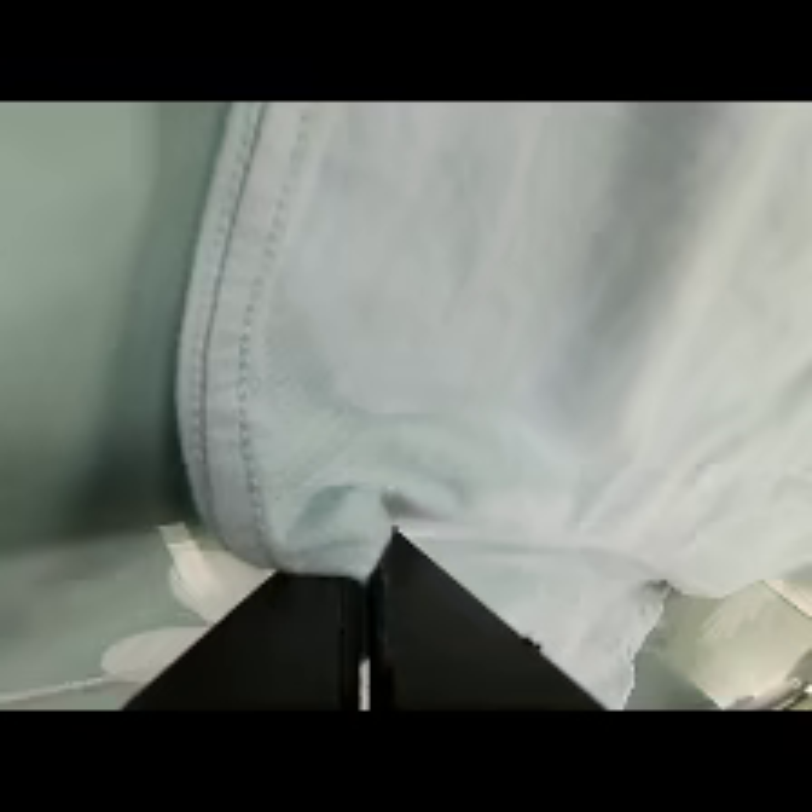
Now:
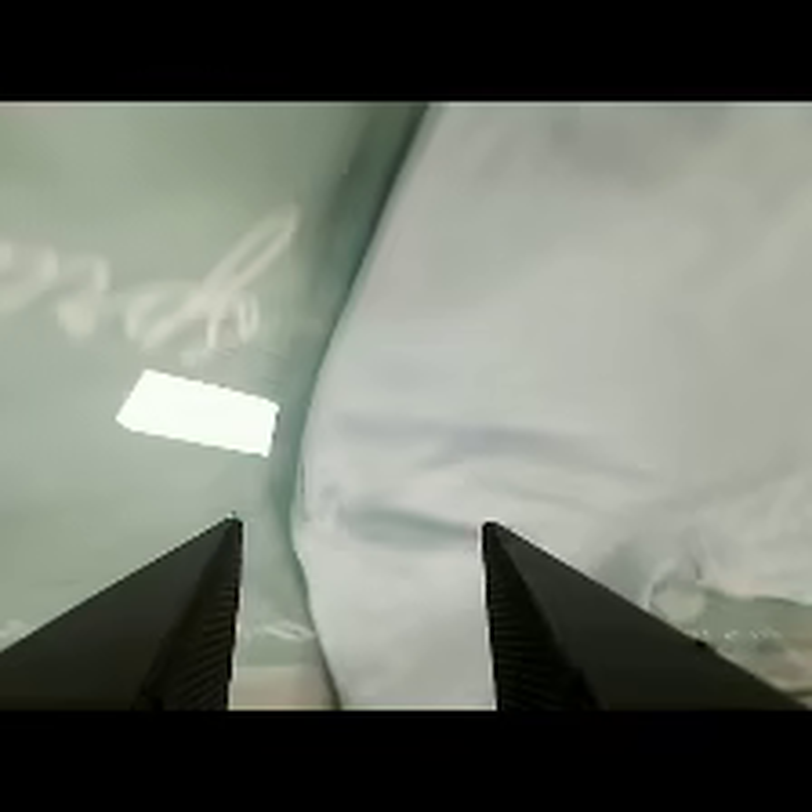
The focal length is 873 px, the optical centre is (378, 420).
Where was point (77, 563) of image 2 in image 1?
out of view
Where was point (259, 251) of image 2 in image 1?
out of view
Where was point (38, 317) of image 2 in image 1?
out of view
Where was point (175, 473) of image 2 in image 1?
out of view
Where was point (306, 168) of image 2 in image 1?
out of view
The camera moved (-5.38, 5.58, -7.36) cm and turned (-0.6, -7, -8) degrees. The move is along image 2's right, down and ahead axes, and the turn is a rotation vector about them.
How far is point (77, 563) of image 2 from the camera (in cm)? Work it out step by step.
In image 1: out of view, so can't triangulate
Depth by eye ≈ 23.7 cm
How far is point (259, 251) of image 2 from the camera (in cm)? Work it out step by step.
In image 1: out of view, so can't triangulate
Depth by eye ≈ 20.2 cm
